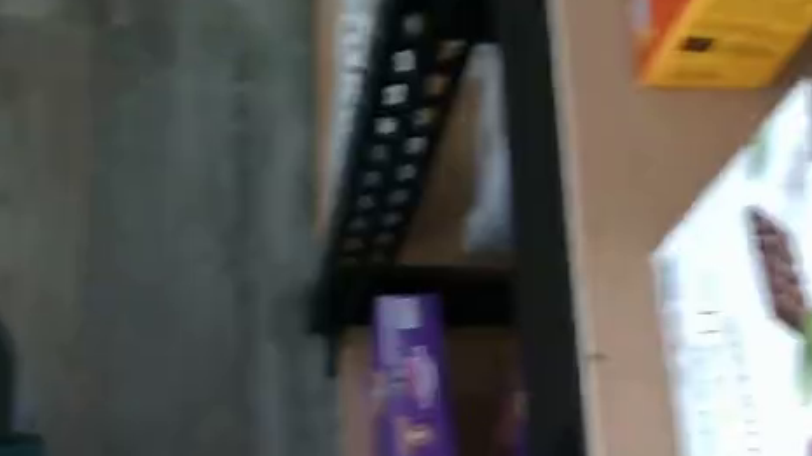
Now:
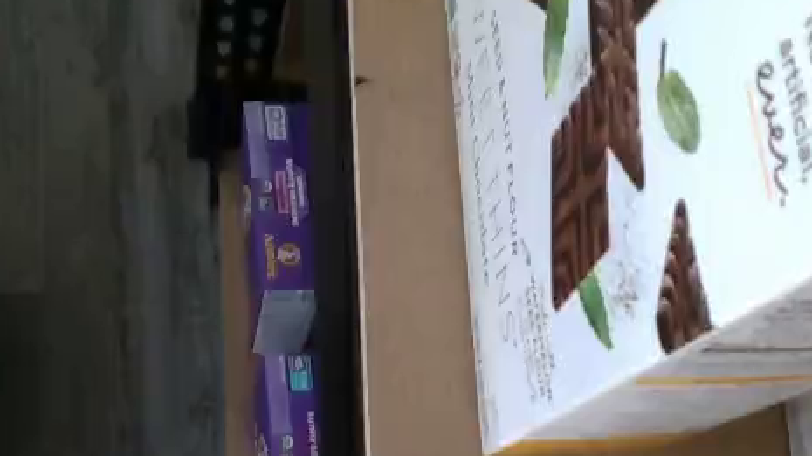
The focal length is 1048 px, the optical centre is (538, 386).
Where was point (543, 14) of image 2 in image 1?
[798, 339]
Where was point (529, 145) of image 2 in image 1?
[781, 440]
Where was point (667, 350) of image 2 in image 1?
out of view
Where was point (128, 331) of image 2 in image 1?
out of view
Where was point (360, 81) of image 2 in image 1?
[598, 357]
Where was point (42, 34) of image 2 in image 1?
[176, 226]
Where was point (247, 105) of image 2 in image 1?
[380, 299]
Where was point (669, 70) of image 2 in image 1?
out of view
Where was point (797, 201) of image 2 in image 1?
out of view
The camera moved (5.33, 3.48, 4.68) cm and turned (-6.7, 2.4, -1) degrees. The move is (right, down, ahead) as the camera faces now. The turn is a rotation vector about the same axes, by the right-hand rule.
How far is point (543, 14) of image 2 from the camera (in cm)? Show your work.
In image 1: (798, 339)
Lens distortion: small
Without the rotation = (798, 339) rotated by (6.7, -2.4, 1) degrees = (756, 220)
Shift in x = 756 − 543 = 213 px
Pixels from centre = 756 − 538 = 218 px
Depth = (focal length × move right − pixels from centre × move ahead) / shift = (1048 × 5.33 − 218 × 4.68) / 213 = (5585.84 − 1020.24) / 213 = 4565.6 / 213 = 21.4 cm
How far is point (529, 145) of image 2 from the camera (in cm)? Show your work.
In image 1: (781, 440)
Lens distortion: small
Without the rotation = (781, 440) rotated by (6.7, -2.4, 1) degrees = (735, 321)
Shift in x = 735 − 529 = 206 px
Pixels from centre = 735 − 538 = 197 px
Depth = (focal length × move right − pixels from centre × move ahead) / shift = (1048 × 5.33 − 197 × 4.68) / 206 = (5585.84 − 921.96) / 206 = 4663.88 / 206 = 22.6 cm
